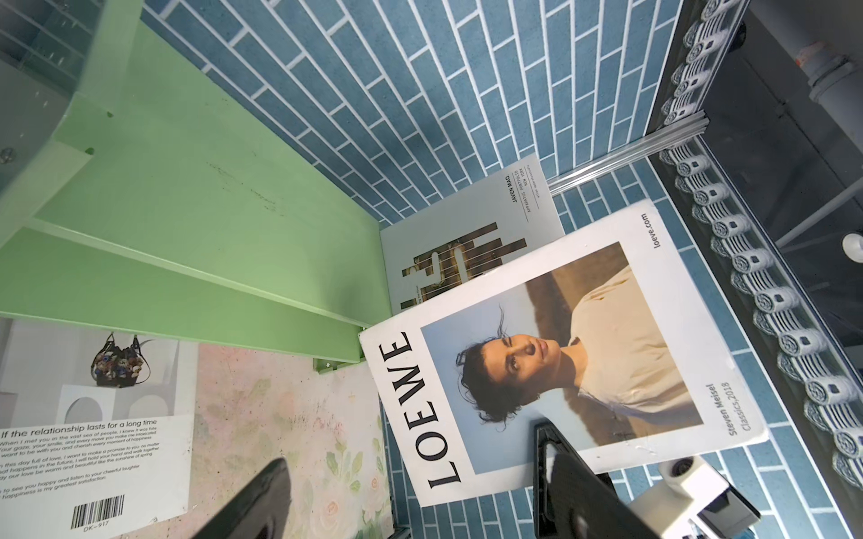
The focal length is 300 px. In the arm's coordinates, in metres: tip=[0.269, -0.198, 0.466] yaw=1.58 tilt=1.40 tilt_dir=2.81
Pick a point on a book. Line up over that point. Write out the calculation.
Book: at (580, 337)
Where the gripper would land: (107, 519)
Error right in the picture ≈ 0.145 m
Error up in the picture ≈ 0.109 m
Picture right, in the arm's axes = (cos(yaw), sin(yaw)) = (cos(1.58), sin(1.58)) = (-0.009, 1.000)
Picture up, in the arm's axes = (-sin(yaw), cos(yaw)) = (-1.000, -0.009)
Move = error right * picture right + error up * picture up = 0.145 * (-0.009, 1.000) + 0.109 * (-1.000, -0.009) = (-0.110, 0.144) m
Target = tip + move = (0.269, -0.198) + (-0.110, 0.144) = (0.159, -0.054) m
Distance to move = sqrt((-0.110)^2 + 0.144^2) = 0.181 m
Lined up to begin with (within 0.02 m)? 0.181 >= 0.02, so no
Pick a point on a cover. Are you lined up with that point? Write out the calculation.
Cover: at (499, 219)
Where the gripper would land: (107, 519)
Error right in the picture ≈ 0.193 m
Error up in the picture ≈ 0.339 m
Picture right, in the arm's axes = (cos(yaw), sin(yaw)) = (cos(1.58), sin(1.58)) = (-0.009, 1.000)
Picture up, in the arm's axes = (-sin(yaw), cos(yaw)) = (-1.000, -0.009)
Move = error right * picture right + error up * picture up = 0.193 * (-0.009, 1.000) + 0.339 * (-1.000, -0.009) = (-0.341, 0.190) m
Target = tip + move = (0.269, -0.198) + (-0.341, 0.190) = (-0.072, -0.008) m
Distance to move = sqrt((-0.341)^2 + 0.190^2) = 0.390 m
Lined up (within 0.02 m)? 0.390 >= 0.02, so no
